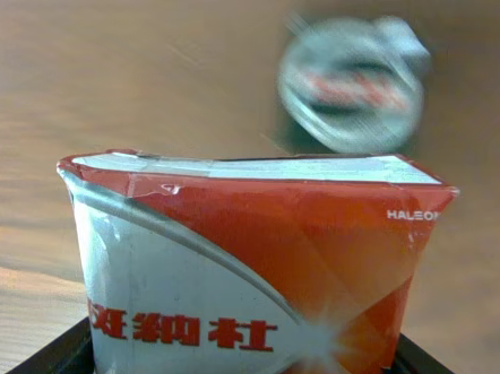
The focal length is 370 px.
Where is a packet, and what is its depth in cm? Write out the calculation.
Location: (251, 253)
Endpoints: (85, 277), (411, 277)
Size in the image = 411 - 85 = 326 px
True size ~ 5.7 cm
Depth = focal length * true size / size in the image = 370 * 5.7 / 326 = 6.5 cm
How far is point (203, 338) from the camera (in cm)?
6.4
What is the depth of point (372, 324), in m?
0.064
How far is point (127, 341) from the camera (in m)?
0.066
